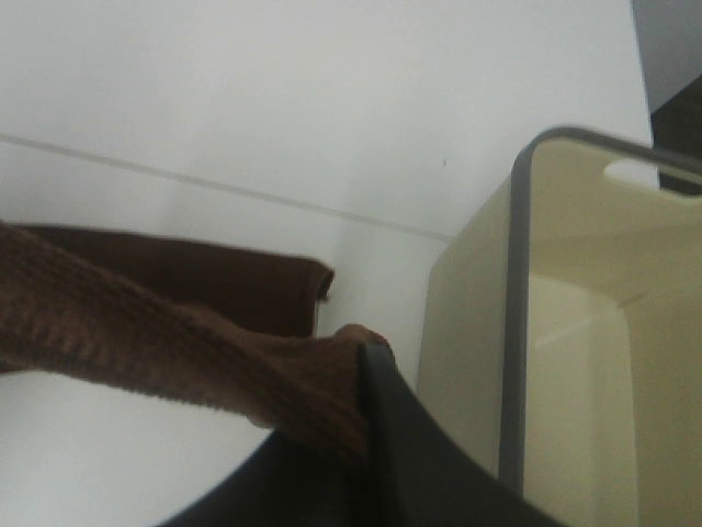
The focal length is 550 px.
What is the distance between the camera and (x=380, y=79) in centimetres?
62.8

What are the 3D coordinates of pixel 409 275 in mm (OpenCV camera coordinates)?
(58, 30, 542)

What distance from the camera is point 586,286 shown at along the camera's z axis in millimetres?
574

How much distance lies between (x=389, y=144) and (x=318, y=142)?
3.13 inches

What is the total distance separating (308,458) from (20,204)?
1.603 feet

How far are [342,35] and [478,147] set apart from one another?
0.204 metres

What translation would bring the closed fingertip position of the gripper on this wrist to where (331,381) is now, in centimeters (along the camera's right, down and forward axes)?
(-0.4, -0.7, -2.2)

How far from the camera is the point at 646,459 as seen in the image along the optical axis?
0.507m

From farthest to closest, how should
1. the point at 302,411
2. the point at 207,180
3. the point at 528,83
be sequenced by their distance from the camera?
the point at 528,83
the point at 207,180
the point at 302,411

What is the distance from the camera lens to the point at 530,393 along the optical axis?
0.518 m

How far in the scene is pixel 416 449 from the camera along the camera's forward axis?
0.078 meters

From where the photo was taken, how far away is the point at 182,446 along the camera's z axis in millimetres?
432

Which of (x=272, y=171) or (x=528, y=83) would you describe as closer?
(x=272, y=171)

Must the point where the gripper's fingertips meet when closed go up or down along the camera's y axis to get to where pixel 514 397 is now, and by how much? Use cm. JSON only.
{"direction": "down", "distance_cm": 4.9}

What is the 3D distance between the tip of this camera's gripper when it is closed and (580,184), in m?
0.350

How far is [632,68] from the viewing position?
0.750m

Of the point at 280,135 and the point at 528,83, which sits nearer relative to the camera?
the point at 280,135

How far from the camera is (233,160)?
540 millimetres

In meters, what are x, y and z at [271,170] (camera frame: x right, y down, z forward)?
(-0.080, -0.074, 0.548)

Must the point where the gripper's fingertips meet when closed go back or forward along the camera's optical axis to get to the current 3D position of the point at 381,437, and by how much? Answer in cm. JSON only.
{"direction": "back", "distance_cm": 3.8}

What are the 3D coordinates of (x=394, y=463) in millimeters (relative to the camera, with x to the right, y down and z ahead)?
(6, 30, 74)

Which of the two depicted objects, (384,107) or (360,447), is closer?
(360,447)

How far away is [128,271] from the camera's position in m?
0.450

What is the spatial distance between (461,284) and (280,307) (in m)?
0.153

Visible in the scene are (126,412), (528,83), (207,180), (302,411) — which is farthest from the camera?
(528,83)

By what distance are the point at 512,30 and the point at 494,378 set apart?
1.818 feet

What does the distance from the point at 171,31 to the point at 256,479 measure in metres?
0.597
